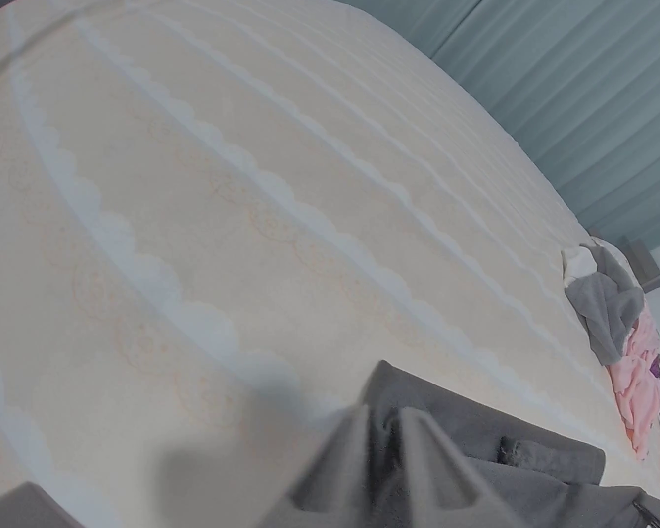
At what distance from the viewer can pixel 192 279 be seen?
0.099 m

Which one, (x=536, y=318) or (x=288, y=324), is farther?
(x=536, y=318)

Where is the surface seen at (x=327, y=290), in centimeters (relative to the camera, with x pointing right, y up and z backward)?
(-0.1, -1.2, -12.1)

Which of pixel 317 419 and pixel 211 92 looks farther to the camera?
pixel 211 92

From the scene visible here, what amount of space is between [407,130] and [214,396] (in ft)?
0.950

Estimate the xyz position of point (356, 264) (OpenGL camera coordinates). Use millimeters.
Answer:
(14, 0, -136)

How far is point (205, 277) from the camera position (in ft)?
0.333

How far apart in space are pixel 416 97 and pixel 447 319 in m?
0.379

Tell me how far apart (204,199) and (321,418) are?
10.9 cm

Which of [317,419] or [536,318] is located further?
[536,318]

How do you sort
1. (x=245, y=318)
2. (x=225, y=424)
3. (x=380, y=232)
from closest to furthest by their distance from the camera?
(x=225, y=424), (x=245, y=318), (x=380, y=232)

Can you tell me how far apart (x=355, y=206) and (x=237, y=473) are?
0.145 meters

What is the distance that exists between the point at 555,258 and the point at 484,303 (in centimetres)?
28.7

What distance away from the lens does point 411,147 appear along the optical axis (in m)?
0.241

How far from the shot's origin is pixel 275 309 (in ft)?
0.350

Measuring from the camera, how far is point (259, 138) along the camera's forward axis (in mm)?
153

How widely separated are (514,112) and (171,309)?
1518 millimetres

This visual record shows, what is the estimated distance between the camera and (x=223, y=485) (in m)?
0.066

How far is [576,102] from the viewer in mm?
751

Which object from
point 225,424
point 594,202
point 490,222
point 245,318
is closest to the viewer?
point 225,424

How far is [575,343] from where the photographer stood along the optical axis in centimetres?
21.5

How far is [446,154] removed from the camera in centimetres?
27.7

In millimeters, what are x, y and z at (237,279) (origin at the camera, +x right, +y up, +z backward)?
(-38, -6, -106)
